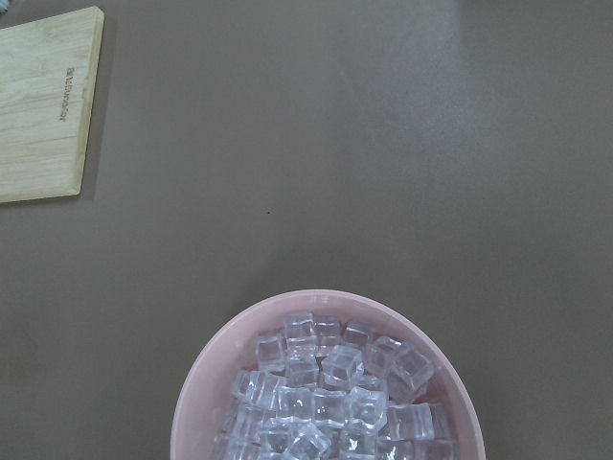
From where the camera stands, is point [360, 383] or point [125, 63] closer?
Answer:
point [360, 383]
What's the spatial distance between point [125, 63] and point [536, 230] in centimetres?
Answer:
48.0cm
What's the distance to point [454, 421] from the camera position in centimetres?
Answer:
28.4cm
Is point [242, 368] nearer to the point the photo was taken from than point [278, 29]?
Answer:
yep
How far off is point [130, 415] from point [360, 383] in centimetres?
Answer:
24.0cm
